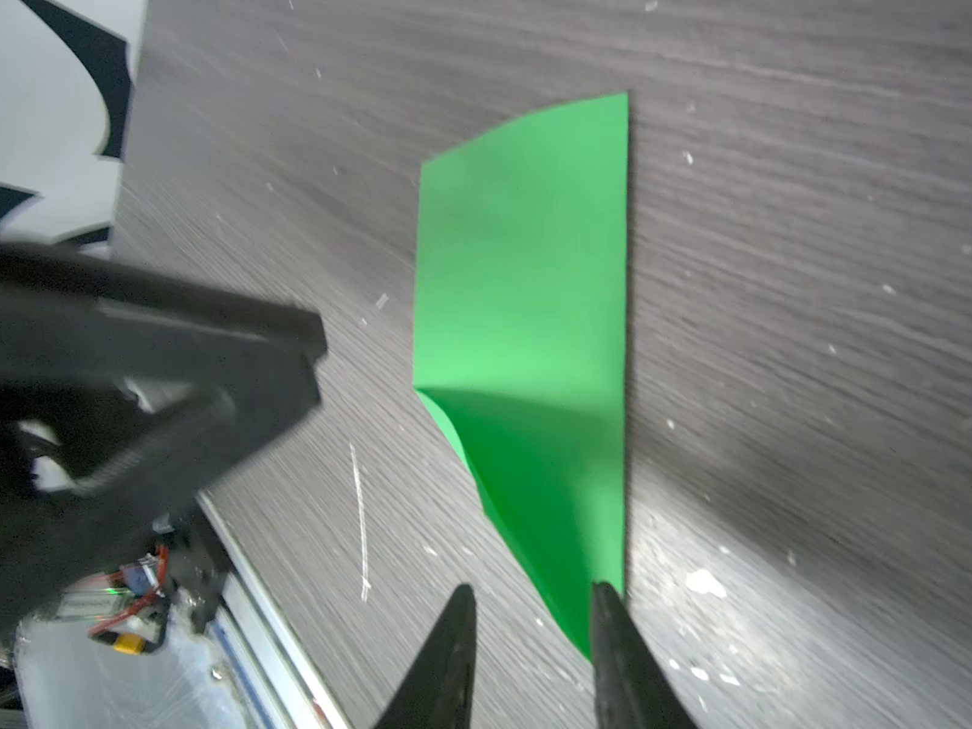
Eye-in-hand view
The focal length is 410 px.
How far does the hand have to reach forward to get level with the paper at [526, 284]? About 10.1 centimetres.
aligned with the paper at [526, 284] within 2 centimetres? nope
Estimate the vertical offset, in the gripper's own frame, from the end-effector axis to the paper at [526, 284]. Up 4.1 centimetres.
